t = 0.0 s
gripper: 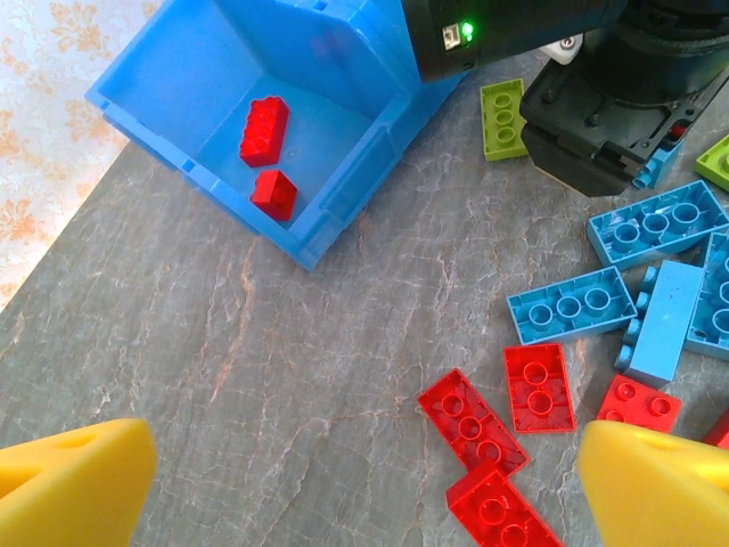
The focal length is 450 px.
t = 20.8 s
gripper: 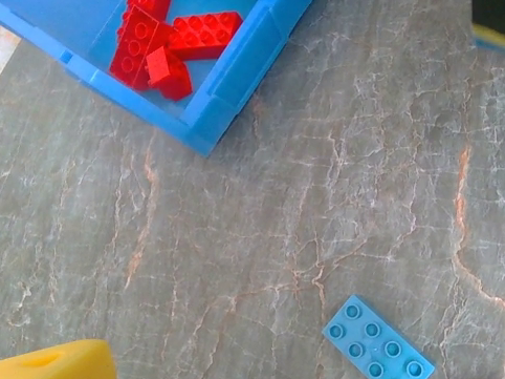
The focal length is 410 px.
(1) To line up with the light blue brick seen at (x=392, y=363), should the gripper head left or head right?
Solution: Right.
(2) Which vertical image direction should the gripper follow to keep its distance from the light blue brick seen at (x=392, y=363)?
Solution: Up.
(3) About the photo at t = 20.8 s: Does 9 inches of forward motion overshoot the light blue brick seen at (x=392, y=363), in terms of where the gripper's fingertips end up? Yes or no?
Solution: Yes.
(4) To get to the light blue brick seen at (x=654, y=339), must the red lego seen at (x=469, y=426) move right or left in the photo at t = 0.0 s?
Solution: Right.
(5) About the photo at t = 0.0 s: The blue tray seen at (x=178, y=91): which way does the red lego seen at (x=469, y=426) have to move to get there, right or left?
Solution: Left.
